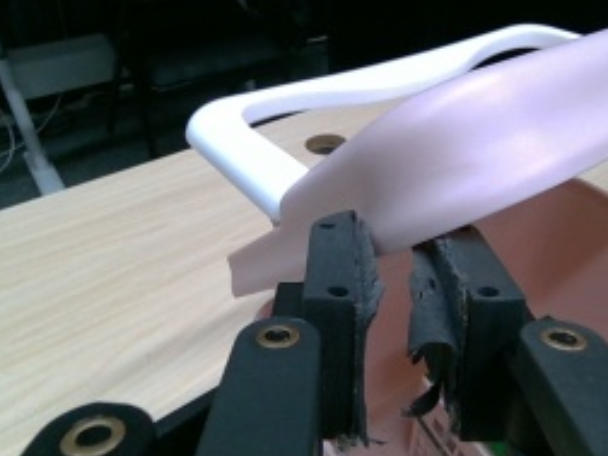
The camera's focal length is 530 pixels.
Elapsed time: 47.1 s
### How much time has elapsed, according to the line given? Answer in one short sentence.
The elapsed time is 47.1 s.

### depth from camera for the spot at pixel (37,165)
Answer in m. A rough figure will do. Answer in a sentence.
The depth of the spot at pixel (37,165) is 1.6 m.

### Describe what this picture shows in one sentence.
A black gripper with worn, torn finger pads is positioned over a pinkish container with a white handle and a pale, curved lid-like piece, on a light wooden table.

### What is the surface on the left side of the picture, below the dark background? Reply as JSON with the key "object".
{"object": "wooden tabletop"}

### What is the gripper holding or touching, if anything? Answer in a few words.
Apparently the pale pink, lid-like piece.

